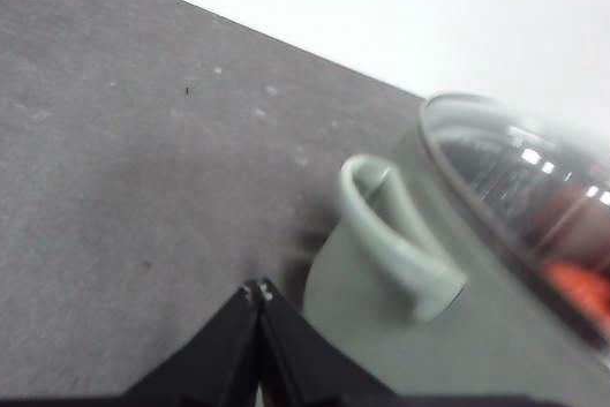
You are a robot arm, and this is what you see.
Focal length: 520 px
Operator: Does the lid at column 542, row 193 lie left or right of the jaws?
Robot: Right.
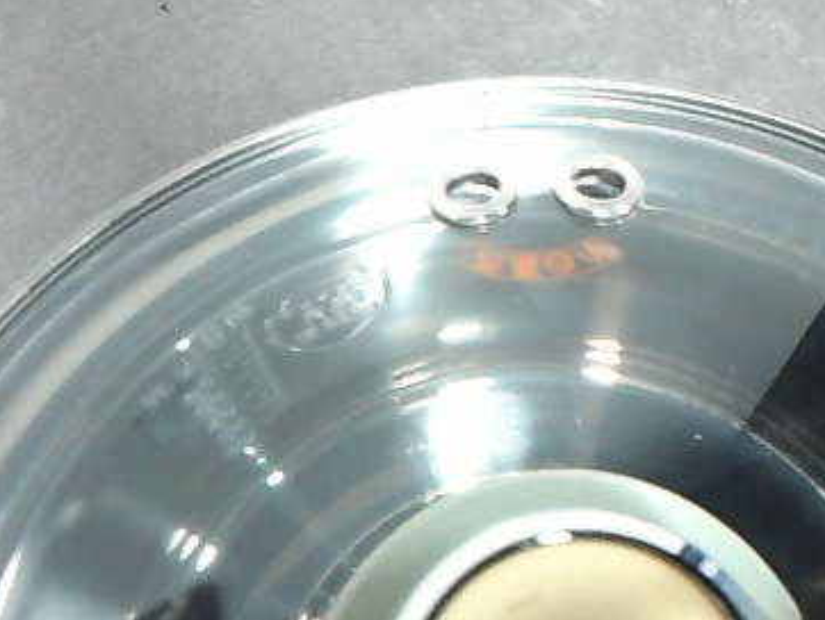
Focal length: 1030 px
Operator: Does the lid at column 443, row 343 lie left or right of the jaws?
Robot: Left.
